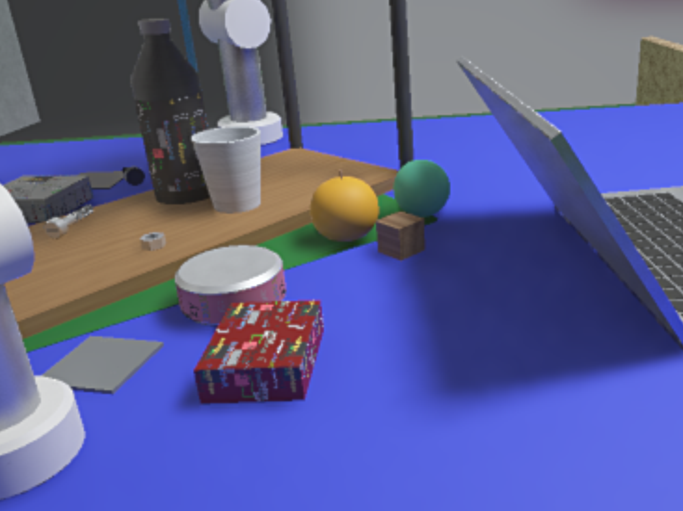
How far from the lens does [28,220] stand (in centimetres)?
81.4

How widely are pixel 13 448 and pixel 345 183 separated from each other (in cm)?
36.4

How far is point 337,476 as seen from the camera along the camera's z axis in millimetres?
386

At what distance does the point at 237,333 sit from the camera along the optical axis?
0.489 m

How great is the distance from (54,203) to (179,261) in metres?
0.249

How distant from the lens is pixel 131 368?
50.7 centimetres

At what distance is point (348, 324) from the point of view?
0.539m

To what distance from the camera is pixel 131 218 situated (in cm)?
75.6

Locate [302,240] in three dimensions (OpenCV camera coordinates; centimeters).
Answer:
(-3.8, -1.5, 69.9)

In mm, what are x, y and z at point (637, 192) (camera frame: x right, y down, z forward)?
(322, -69, 711)

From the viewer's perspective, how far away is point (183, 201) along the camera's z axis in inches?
30.85

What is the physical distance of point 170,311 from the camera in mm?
590

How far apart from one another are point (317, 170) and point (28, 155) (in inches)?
19.68

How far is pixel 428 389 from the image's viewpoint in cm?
45.0

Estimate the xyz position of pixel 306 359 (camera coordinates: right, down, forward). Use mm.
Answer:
(-22, 69, 462)
